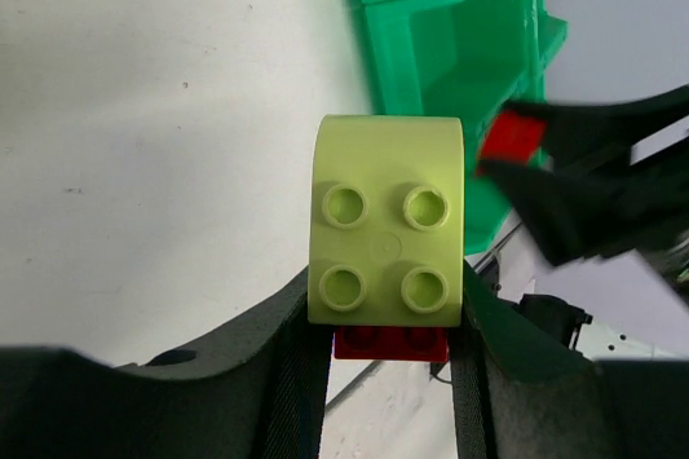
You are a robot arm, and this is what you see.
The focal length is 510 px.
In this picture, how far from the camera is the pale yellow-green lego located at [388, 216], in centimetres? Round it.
10 centimetres
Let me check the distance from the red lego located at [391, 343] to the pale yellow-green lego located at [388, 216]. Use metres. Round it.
0.03 metres
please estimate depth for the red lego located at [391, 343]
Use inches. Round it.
5 inches
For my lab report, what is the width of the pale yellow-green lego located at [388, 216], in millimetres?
32 millimetres
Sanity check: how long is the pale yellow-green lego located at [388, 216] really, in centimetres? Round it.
4 centimetres
